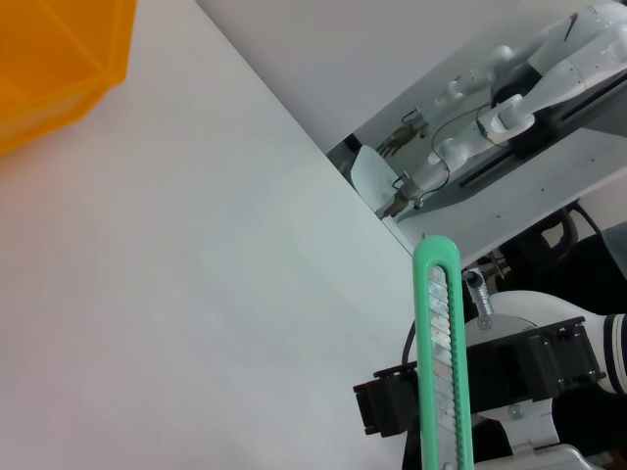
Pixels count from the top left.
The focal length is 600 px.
Q: What's the camera's distance to the point at (584, 189)?
A: 183.3 cm
Q: The point at (227, 27) from the point at (358, 311), distance?
A: 35.0 cm
Q: Depth of the point at (586, 146) from the viewer?
A: 178.2 cm
Q: What's the distance from my viewpoint to the point at (227, 27)?
A: 66.5 cm
Q: Which of the point at (156, 305) or the point at (313, 331) is the shorter distance from the camera?
A: the point at (156, 305)
Q: what depth is the point at (588, 187) at
A: 182.8 cm
Q: The point at (586, 146) from the point at (156, 305), distance?
A: 171.5 cm
